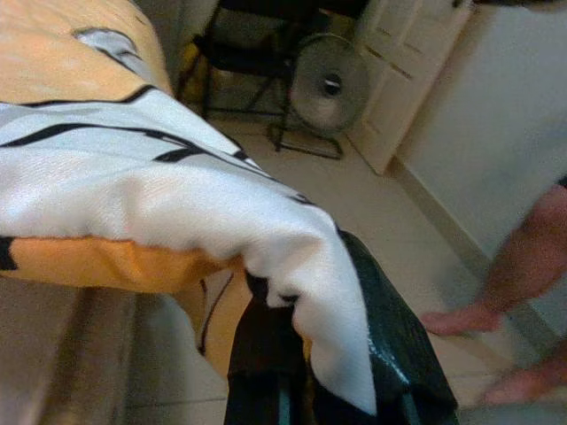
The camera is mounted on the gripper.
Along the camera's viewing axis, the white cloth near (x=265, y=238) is 0.060m out.
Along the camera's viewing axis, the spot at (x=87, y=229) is 0.065m out.
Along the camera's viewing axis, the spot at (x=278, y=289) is 0.061m out.
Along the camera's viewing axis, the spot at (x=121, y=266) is 0.066m out.
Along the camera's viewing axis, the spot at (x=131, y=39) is 0.539m out.
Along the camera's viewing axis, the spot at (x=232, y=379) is 0.068m out.
